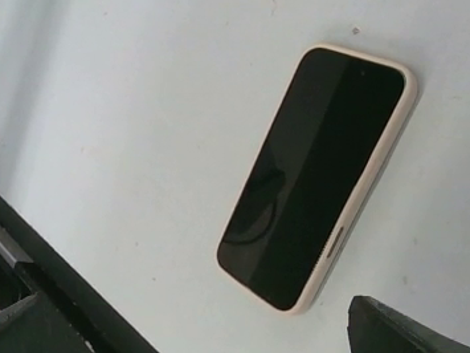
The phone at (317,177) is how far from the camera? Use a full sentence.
The phone at (317,177) is at a depth of 29.3 centimeters.

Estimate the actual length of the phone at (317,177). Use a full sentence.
The longest measurement of the phone at (317,177) is around 14.8 centimeters.

